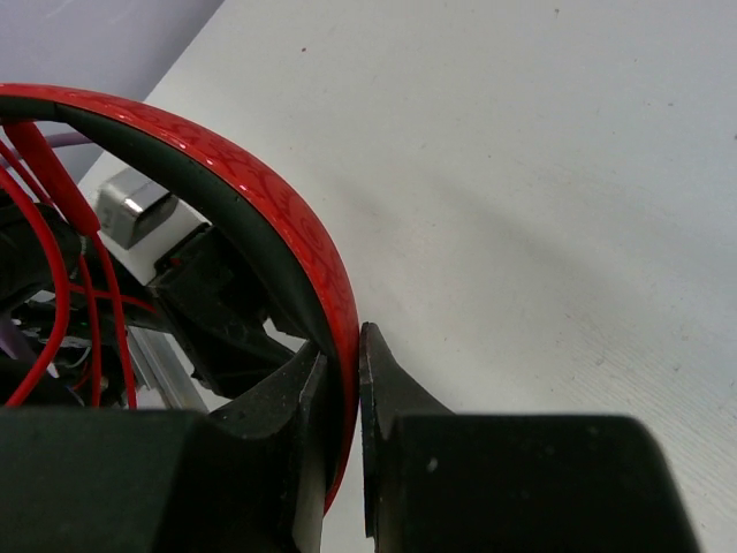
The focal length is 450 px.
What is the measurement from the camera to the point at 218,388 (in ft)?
0.98

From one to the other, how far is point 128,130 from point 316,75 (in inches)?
19.74

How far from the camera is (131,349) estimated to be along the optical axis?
21.50 inches

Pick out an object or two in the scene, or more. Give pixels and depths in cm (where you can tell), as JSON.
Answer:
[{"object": "patterned red headband", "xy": [265, 207], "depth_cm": 10.8}, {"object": "red cable", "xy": [59, 280]}]

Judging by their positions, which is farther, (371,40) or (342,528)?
(371,40)

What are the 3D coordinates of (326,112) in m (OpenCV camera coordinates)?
(-0.050, -0.201, 0.530)

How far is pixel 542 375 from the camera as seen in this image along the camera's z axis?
34.1 cm

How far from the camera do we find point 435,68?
478mm

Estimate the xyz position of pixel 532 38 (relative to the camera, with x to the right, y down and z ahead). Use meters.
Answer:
(0.160, -0.239, 0.436)

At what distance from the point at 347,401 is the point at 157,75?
2.639 ft

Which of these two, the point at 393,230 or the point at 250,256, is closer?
the point at 250,256

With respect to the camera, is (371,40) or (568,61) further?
(371,40)

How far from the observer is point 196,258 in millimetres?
275

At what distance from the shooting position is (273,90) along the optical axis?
58.6 cm

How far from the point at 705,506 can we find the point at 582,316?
1.120 ft

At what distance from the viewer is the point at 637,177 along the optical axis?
0.35 m

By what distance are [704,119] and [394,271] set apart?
0.902 ft

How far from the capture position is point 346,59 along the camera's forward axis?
0.54m
